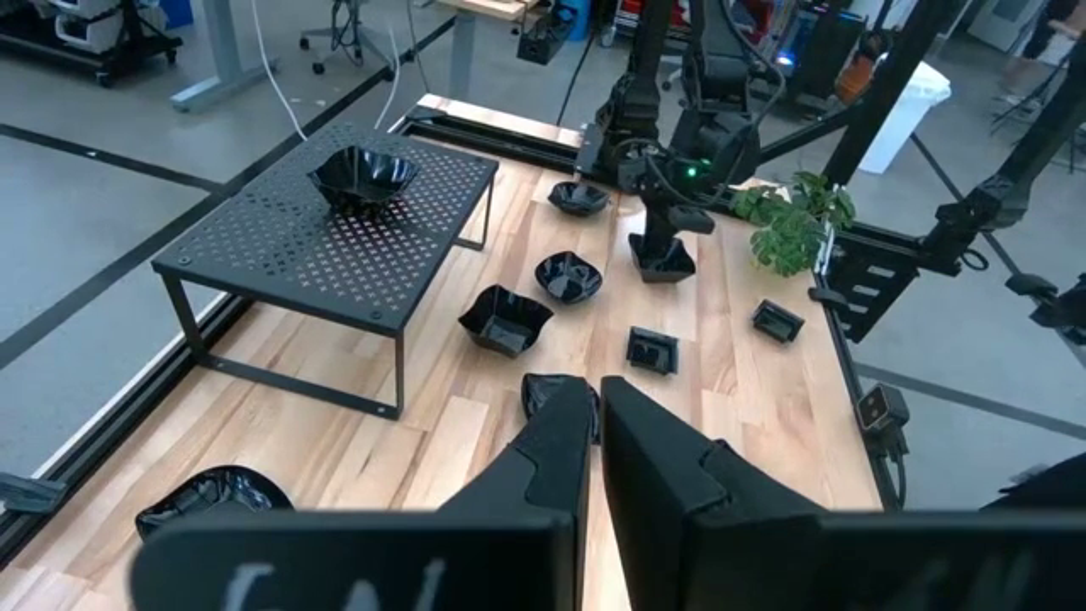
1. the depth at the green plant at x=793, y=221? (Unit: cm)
80.9 centimetres.
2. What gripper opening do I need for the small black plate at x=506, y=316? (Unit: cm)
8.2 centimetres.
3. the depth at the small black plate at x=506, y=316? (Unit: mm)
640 millimetres.
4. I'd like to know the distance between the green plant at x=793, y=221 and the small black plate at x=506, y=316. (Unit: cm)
46.5 centimetres.
